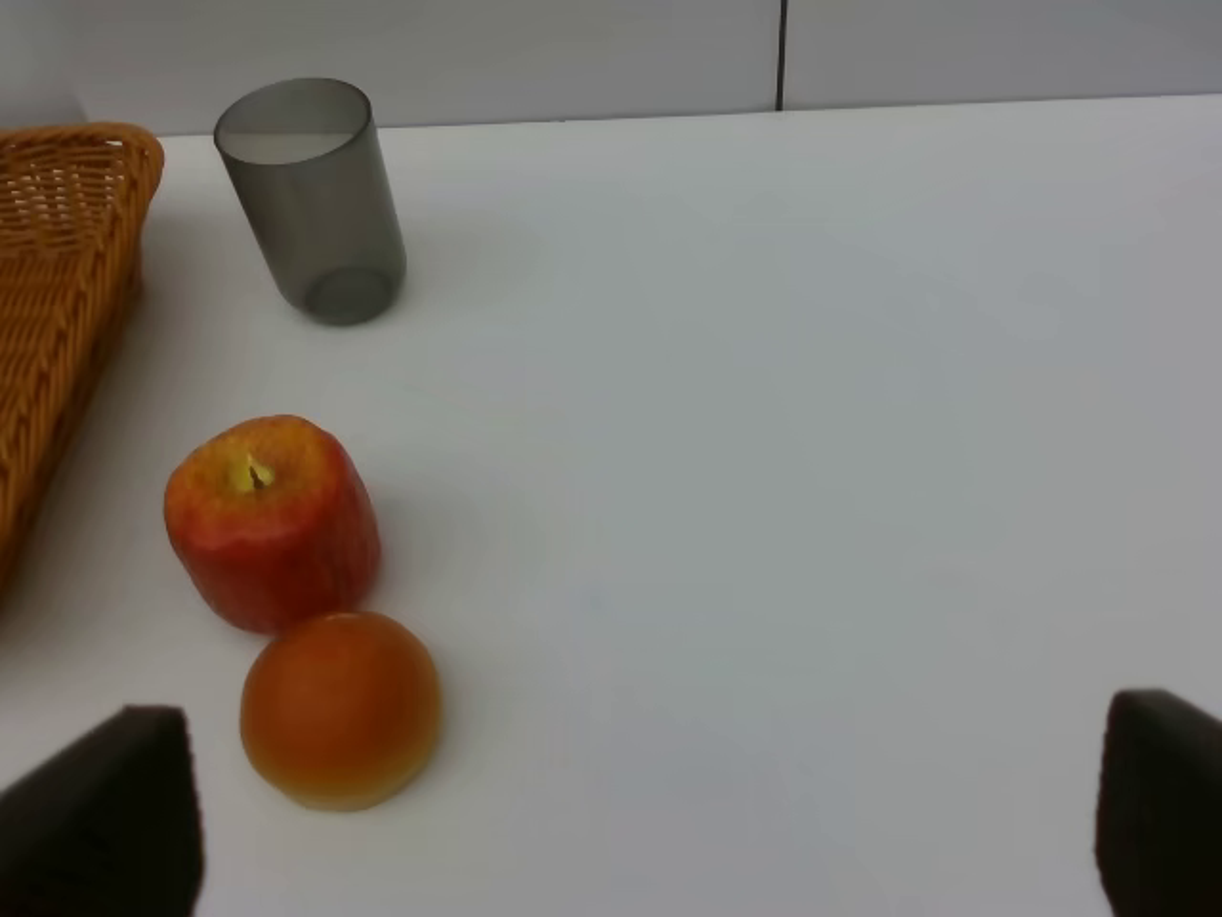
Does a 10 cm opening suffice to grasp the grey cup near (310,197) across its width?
Yes.
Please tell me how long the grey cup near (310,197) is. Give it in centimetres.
My estimate is 11 cm.
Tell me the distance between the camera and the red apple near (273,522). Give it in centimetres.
It's 40 cm away.
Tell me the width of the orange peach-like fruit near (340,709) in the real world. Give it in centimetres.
That'd be about 7 cm.
